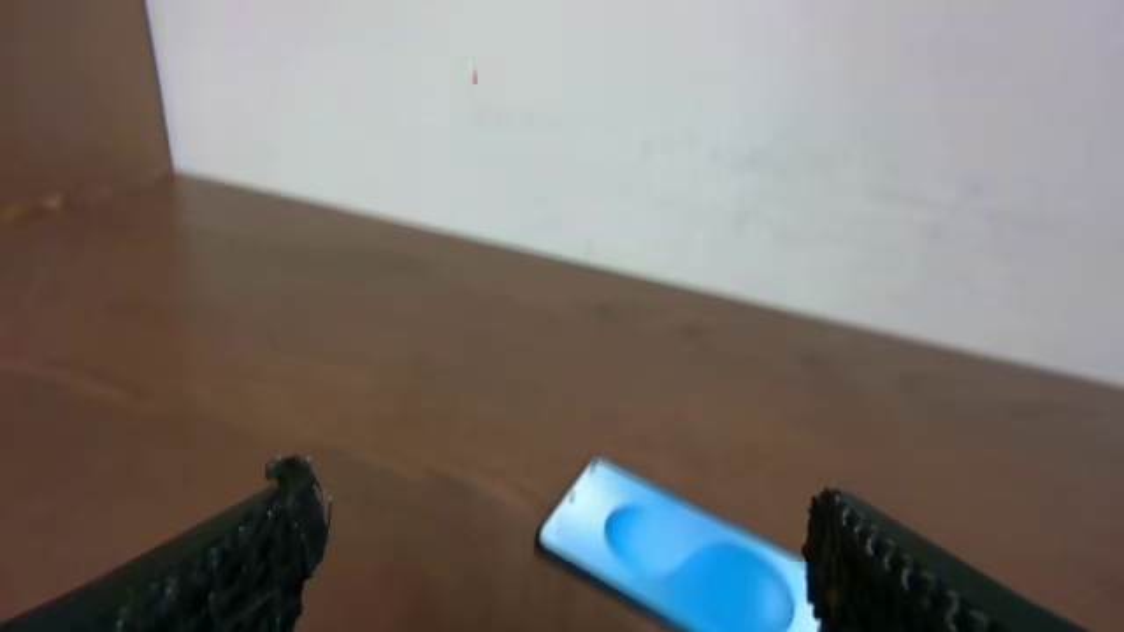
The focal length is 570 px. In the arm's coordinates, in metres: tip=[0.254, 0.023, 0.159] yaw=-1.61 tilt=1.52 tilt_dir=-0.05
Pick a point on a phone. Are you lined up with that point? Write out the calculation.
Phone: pixel (692, 569)
Going straight down, the gripper lands: below the image
Gap right in the image ≈ 0.097 m
Gap up in the image ≈ 0.128 m
Image right, in the arm's axes = (cos(yaw), sin(yaw)) = (cos(-1.61), sin(-1.61)) = (-0.039, -0.999)
Image up, in the arm's axes = (-sin(yaw), cos(yaw)) = (0.999, -0.039)
Move = gap right * image right + gap up * image up = 0.097 * (-0.039, -0.999) + 0.128 * (0.999, -0.039) = (0.124, -0.102) m
Goal = tip + move = (0.254, 0.023) + (0.124, -0.102) = (0.378, -0.079) m
Length of the move = sqrt(0.124^2 + (-0.102)^2) = 0.161 m
Lined up (within 0.02 m)? 0.161 >= 0.02, so no
